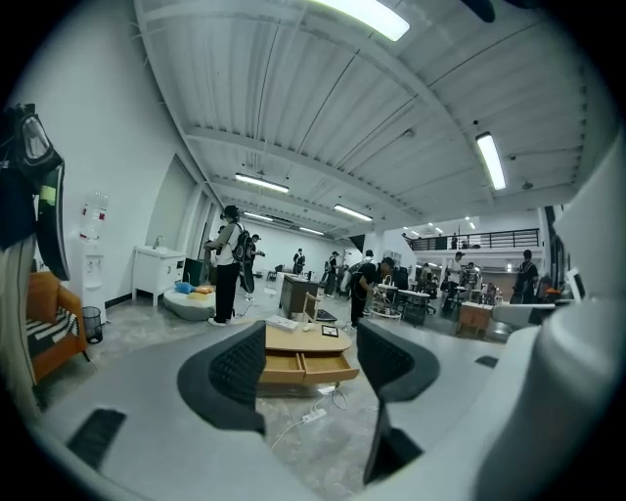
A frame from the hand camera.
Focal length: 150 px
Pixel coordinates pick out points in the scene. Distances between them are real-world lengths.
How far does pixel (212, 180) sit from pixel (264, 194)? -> 4.9ft
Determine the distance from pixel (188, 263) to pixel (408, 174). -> 15.0ft
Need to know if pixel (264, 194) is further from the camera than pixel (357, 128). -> yes
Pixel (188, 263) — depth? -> 8.4ft
